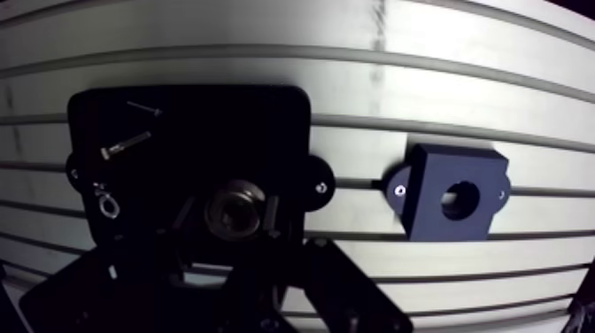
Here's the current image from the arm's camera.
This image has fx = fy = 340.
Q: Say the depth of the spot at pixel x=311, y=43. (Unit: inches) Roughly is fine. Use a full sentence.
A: From the viewpoint of this photo, the spot at pixel x=311, y=43 is 9 in away.
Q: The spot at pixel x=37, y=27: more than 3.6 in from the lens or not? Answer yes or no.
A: yes
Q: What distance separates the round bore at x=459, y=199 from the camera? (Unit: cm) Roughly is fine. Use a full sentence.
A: The camera is separated from the round bore at x=459, y=199 by 26 cm.
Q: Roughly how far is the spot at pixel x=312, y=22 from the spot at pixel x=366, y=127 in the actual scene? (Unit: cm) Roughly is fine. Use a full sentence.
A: The distance separating the spot at pixel x=312, y=22 and the spot at pixel x=366, y=127 is roughly 9 cm.
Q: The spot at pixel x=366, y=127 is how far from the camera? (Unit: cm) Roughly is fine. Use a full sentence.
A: The spot at pixel x=366, y=127 has a depth from the camera of 25 cm.
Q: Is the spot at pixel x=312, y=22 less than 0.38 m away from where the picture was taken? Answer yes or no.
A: yes
